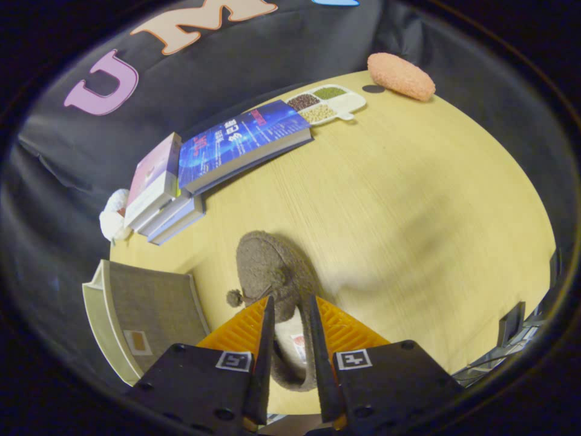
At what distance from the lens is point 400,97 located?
35.0 centimetres

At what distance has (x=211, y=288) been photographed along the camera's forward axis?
30.6 cm

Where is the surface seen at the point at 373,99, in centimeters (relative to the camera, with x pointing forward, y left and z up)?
(37.0, -19.8, 33.3)

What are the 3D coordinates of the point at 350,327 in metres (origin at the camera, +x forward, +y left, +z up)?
(0.092, -0.034, -0.070)

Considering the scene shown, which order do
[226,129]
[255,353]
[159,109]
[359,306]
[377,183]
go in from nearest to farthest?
[255,353]
[359,306]
[377,183]
[226,129]
[159,109]

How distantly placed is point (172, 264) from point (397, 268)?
423 mm

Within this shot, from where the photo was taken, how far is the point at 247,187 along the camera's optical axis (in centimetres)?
36.9

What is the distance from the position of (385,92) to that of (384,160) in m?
0.30

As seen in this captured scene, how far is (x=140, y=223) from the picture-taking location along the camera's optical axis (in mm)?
344

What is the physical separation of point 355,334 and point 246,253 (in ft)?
0.57

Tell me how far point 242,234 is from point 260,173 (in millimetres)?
139

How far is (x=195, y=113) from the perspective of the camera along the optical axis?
23.29 inches

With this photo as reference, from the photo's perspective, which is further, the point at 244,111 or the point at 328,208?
the point at 244,111

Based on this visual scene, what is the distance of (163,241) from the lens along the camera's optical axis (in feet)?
1.32

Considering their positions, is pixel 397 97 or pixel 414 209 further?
pixel 397 97

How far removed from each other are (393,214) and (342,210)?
0.07 meters

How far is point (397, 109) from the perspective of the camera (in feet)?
1.09

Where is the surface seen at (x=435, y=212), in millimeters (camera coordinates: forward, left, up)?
(227, -204, 12)

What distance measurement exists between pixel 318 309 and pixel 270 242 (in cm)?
12.7

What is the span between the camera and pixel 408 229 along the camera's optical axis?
233 mm

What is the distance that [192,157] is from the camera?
374 mm

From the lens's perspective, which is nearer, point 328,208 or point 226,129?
point 328,208

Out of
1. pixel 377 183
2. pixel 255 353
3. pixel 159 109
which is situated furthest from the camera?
pixel 159 109
